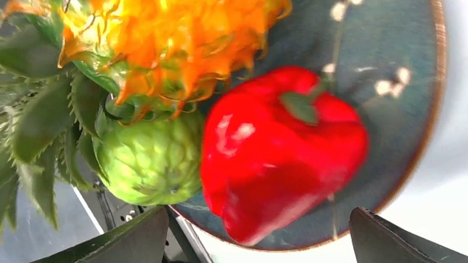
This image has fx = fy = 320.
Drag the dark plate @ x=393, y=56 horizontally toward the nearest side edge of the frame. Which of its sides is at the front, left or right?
right
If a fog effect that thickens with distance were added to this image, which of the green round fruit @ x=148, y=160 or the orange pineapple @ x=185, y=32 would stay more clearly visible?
the orange pineapple
